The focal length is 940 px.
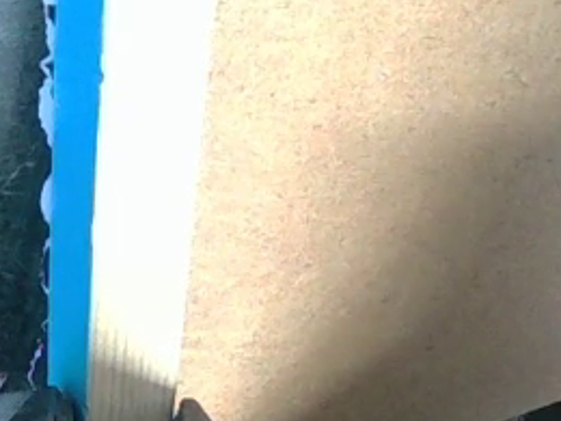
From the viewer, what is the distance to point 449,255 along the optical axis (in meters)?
0.169

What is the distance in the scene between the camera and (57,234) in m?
0.138

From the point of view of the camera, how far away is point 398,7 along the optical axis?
0.141 meters

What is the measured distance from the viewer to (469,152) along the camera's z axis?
0.524 ft

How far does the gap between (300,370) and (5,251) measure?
57 millimetres

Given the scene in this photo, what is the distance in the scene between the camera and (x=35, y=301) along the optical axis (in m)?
0.144

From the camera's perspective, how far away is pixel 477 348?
7.22 inches

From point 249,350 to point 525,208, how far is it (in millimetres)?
55

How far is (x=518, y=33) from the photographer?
154 mm

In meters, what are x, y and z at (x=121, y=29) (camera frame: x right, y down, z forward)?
(-0.020, -0.022, 0.116)

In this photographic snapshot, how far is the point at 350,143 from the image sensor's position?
14.7cm

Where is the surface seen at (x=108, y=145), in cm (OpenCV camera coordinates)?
(-2.3, -0.8, 12.2)

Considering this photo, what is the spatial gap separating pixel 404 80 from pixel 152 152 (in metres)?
0.043

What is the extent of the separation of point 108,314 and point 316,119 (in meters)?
0.042

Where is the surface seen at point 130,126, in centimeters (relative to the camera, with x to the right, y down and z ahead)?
(-2.0, -1.1, 12.2)

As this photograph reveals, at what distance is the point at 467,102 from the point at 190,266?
5.1 centimetres

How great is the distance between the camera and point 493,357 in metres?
0.187
